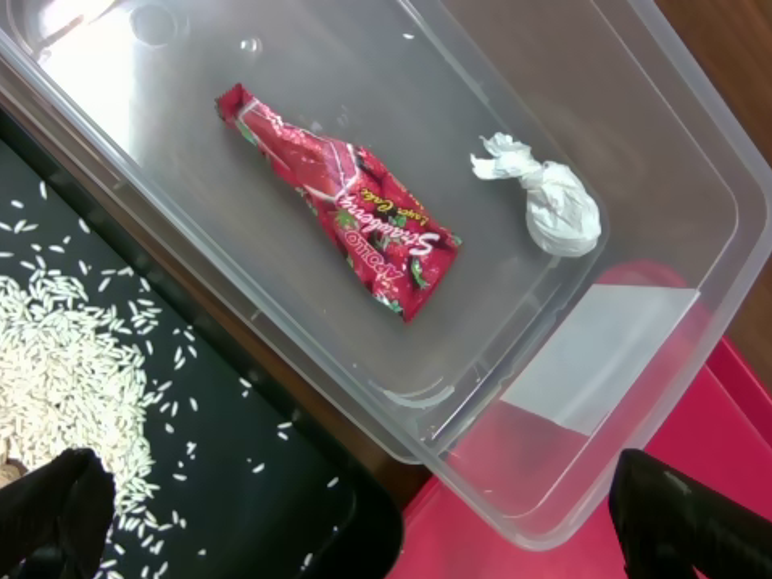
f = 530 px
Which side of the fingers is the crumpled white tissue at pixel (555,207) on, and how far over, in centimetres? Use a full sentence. The arm's lateral step to align the jaws with the crumpled white tissue at pixel (555,207) is 9.9 centimetres right.
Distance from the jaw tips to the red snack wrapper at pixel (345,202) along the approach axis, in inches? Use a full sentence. Along the tool axis, the red snack wrapper at pixel (345,202) sits beyond the tool tip by 6.9 inches.
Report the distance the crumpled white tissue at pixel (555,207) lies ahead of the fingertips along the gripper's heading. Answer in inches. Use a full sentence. The remaining forward travel before the fingers are even with the crumpled white tissue at pixel (555,207) is 7.4 inches.
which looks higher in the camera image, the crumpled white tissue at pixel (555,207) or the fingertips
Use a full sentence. In the camera image, the crumpled white tissue at pixel (555,207) appears higher than the fingertips.
